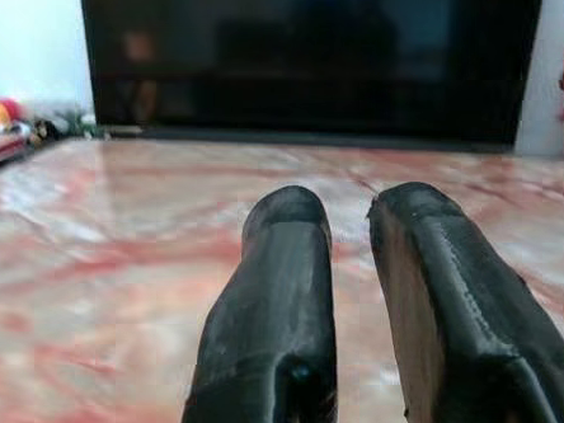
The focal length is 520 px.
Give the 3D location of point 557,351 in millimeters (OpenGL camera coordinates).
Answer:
(37, -19, -68)

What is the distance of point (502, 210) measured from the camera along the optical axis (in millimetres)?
602

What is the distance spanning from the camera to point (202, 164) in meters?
0.799

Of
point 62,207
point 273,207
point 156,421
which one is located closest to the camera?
point 273,207

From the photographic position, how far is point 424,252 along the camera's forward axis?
0.242 feet

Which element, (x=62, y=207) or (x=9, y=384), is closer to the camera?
(x=9, y=384)

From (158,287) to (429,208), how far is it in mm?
369

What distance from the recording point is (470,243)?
0.245 feet

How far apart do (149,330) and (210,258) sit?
0.395ft

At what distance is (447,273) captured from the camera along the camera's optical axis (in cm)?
6.9

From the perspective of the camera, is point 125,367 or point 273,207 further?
point 125,367

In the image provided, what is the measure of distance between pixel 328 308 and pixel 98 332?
1.097 ft

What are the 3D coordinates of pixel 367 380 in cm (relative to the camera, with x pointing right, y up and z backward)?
(5.3, -10.5, -31.8)

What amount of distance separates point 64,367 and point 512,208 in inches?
20.04

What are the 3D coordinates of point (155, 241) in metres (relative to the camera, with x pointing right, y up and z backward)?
(-0.125, -0.031, -0.508)

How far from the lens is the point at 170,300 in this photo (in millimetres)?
406

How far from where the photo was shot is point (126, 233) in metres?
0.527

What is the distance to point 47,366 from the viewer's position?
0.329 m

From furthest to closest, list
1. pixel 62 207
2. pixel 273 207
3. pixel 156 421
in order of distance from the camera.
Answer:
pixel 62 207 → pixel 156 421 → pixel 273 207

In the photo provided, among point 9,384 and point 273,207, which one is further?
point 9,384

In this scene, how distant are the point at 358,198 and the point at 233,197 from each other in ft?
0.514

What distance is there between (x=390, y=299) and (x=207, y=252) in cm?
40.6

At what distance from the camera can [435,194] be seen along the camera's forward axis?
0.304ft
